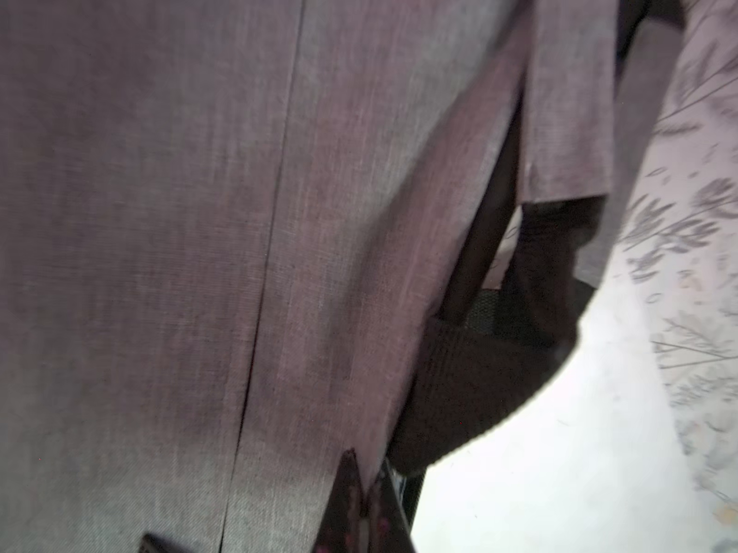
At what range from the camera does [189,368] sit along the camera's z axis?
0.317 feet

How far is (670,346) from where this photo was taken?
153 mm

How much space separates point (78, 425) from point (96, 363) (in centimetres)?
2.2

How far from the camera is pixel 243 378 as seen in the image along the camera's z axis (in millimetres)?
96

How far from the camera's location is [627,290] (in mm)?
146

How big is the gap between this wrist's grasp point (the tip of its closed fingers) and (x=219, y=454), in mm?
49

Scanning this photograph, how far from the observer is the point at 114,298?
0.305 ft

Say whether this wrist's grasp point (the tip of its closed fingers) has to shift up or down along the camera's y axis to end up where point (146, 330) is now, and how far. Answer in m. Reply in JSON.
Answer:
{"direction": "up", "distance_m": 0.038}

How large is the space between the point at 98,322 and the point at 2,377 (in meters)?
0.033

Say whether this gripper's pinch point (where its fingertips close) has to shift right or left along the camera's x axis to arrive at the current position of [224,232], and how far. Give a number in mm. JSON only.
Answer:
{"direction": "left", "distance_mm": 42}

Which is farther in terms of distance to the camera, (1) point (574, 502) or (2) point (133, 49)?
(1) point (574, 502)

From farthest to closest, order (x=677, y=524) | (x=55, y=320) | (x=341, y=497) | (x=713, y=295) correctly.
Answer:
1. (x=677, y=524)
2. (x=713, y=295)
3. (x=55, y=320)
4. (x=341, y=497)

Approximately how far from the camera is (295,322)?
0.309 feet

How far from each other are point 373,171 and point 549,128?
0.043 metres

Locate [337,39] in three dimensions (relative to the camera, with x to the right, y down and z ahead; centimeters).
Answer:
(-0.8, -6.0, 8.6)

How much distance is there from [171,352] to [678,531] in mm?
278

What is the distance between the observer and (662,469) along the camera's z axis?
0.166 m

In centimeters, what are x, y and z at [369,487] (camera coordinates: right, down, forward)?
(0.0, 5.0, 7.7)

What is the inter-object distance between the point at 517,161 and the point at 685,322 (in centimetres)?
15.2

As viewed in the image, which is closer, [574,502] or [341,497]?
[341,497]

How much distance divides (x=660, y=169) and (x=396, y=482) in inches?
6.44

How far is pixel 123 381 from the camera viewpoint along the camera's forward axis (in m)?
0.098

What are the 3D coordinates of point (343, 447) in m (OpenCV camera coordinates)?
(-0.008, 0.049, 0.093)

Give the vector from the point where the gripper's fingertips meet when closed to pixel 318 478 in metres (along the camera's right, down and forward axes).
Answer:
(-0.015, 0.007, 0.002)

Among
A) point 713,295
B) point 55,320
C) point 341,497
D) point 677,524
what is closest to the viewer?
point 341,497

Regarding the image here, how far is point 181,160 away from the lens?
0.088m
